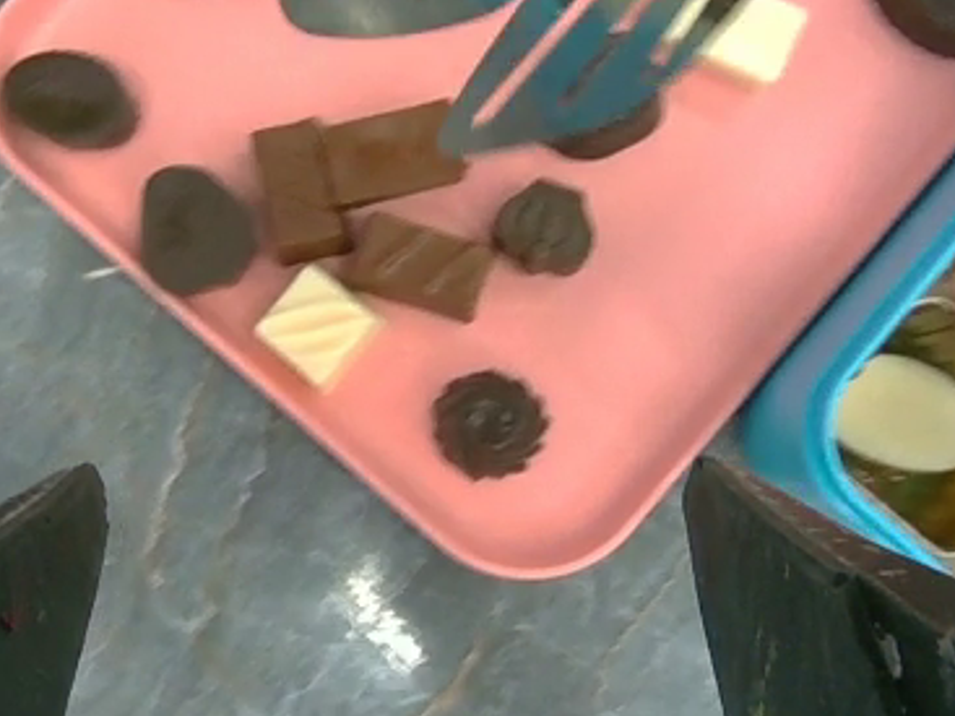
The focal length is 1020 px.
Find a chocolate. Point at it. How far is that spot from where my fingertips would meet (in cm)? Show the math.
Where the fingertips would meet: at (393, 488), depth: about 14.9 cm
Chocolate: at (196, 225), depth: about 26.4 cm
Forward = object depth - fingertip depth = 26.4 - 14.9 = 11.5 cm
Right of the fingertips: about -5.2 cm
Down from the fingertips: about -5.4 cm
Distance = sqrt(forward^2 + right^2 + down^2) = sqrt(11.5^2 + (-5.2)^2 + (-5.4)^2) = 13.7 cm
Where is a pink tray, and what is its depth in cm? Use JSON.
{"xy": [735, 220], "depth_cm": 27.3}
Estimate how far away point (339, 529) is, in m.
0.278
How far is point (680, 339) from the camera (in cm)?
27.2
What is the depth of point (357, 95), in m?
0.282
